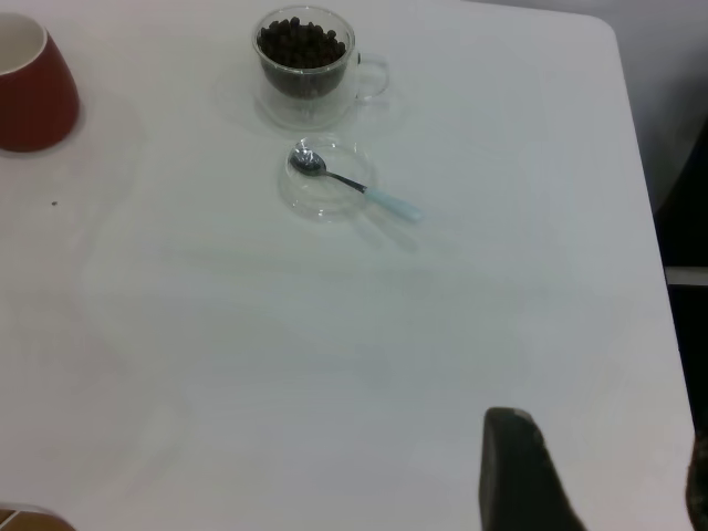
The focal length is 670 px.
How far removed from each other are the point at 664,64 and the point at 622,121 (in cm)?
22.2

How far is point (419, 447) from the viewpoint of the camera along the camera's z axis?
47.0cm

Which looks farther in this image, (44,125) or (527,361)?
(44,125)

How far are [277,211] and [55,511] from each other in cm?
27.5

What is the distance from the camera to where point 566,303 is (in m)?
0.540

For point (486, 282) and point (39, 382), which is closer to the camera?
point (39, 382)

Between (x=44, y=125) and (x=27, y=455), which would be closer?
(x=27, y=455)

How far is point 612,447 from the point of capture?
0.480 m

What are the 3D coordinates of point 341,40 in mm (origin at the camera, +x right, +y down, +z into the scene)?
(-6, -201, 588)

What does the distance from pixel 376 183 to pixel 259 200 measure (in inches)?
4.09

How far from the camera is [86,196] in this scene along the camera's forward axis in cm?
56.1

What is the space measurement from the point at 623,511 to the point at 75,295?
42.0cm

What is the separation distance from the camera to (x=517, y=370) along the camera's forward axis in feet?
1.660

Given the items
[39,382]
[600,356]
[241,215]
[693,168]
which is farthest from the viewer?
[693,168]

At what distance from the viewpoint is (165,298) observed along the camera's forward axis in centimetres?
51.7

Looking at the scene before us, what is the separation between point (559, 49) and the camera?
698 millimetres

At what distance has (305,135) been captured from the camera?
2.014ft

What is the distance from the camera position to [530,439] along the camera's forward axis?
0.109 meters

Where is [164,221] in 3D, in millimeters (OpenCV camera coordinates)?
(-151, -41, 554)

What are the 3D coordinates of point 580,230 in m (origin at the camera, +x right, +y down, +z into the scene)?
(0.199, -0.035, 0.579)

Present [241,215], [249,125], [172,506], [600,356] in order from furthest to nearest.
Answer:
1. [249,125]
2. [241,215]
3. [600,356]
4. [172,506]

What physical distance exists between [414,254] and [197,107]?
0.246m

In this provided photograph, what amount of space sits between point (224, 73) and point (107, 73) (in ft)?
0.350
